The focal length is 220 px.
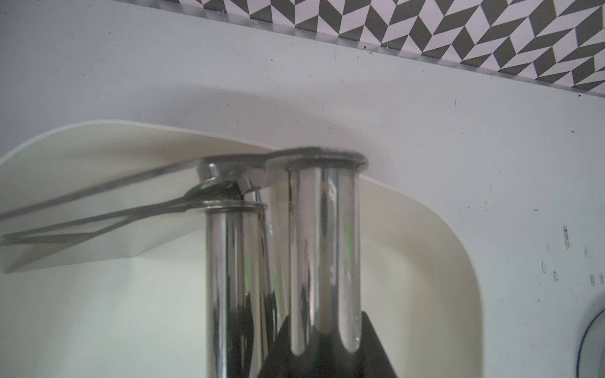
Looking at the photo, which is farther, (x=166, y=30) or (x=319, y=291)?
(x=166, y=30)

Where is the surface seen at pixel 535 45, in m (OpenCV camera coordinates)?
(0.255, -0.147, 0.244)

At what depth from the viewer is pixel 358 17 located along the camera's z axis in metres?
0.239

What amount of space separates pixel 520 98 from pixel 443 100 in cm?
10.8

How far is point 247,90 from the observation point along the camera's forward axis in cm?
23.7

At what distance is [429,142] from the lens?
25.1 centimetres

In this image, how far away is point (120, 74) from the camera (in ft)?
0.727

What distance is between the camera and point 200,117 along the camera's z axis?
0.727 ft

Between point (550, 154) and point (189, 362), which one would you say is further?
point (550, 154)

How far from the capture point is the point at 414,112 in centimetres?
25.8

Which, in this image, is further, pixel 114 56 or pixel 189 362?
pixel 114 56

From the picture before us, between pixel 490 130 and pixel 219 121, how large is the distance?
1.005ft

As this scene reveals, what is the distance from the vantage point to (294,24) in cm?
25.1

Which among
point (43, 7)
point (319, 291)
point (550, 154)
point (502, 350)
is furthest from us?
point (550, 154)

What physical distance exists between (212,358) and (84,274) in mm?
160

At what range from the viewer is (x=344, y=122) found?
0.243 meters

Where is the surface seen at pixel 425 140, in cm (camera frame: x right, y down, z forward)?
(13.7, -5.0, 25.1)

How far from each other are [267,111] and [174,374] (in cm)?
22.3

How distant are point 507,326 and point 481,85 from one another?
25.2 centimetres

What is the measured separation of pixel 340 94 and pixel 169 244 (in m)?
0.218

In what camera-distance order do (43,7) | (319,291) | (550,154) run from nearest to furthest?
(319,291) → (43,7) → (550,154)

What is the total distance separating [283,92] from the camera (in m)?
0.243

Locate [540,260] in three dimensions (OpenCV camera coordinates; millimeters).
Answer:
(247, 69, 229)
